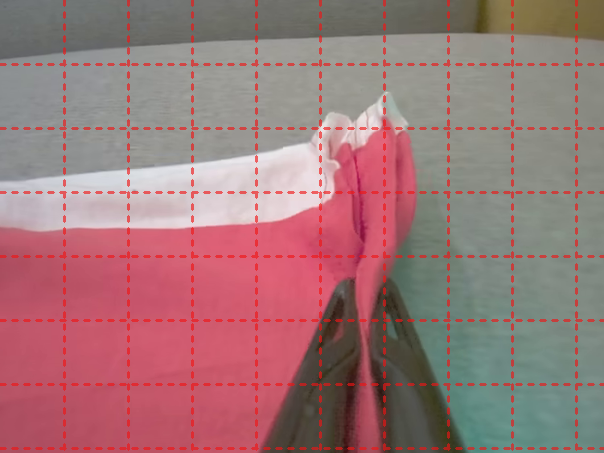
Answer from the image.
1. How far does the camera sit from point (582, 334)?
4.7 inches
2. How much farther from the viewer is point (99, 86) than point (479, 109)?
1.6 inches
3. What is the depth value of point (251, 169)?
6.4 inches
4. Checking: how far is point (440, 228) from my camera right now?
5.9 inches
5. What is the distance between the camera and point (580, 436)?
4.1 inches
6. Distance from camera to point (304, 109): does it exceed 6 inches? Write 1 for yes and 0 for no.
1
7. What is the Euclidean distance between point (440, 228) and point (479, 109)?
3.1 inches
